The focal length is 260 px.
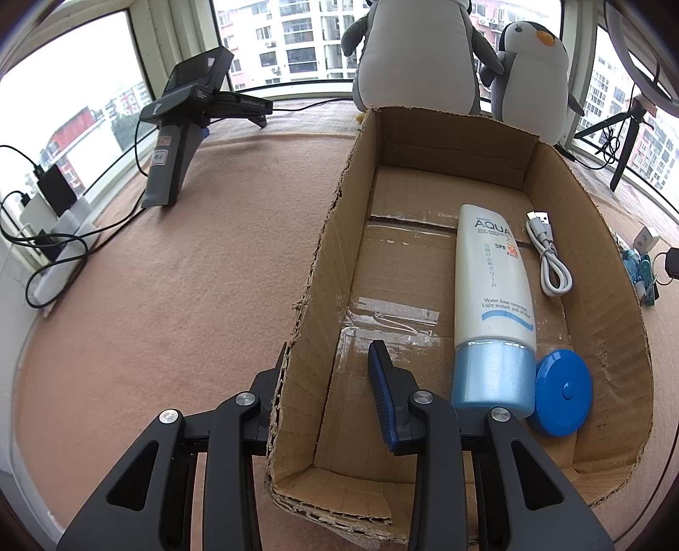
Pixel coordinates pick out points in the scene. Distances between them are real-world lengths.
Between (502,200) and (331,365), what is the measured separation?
20.2 cm

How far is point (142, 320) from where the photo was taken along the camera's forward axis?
0.514ft

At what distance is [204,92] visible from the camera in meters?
0.20

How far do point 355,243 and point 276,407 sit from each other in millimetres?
113

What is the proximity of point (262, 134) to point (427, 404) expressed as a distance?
0.34m

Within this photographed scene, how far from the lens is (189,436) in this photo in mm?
60

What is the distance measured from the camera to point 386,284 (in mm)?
154

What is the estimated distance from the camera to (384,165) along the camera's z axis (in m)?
0.22

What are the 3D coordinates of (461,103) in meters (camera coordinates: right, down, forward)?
(0.165, -0.232, 0.250)

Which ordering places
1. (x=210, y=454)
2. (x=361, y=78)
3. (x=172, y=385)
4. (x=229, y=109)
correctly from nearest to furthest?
1. (x=210, y=454)
2. (x=172, y=385)
3. (x=229, y=109)
4. (x=361, y=78)

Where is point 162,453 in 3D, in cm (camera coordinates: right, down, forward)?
(-4.7, 4.7, 4.8)

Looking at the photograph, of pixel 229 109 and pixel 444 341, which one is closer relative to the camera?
pixel 444 341

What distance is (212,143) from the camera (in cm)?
30.9

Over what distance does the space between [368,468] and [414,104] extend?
36.0 cm

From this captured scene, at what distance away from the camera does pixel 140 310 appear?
0.531 feet

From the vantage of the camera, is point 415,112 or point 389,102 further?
point 389,102

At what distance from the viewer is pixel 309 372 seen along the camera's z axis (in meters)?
0.09

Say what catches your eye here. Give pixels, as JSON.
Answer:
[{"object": "white USB cable", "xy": [549, 258]}, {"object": "open cardboard box", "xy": [611, 271]}, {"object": "round blue tape measure", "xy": [562, 391]}]
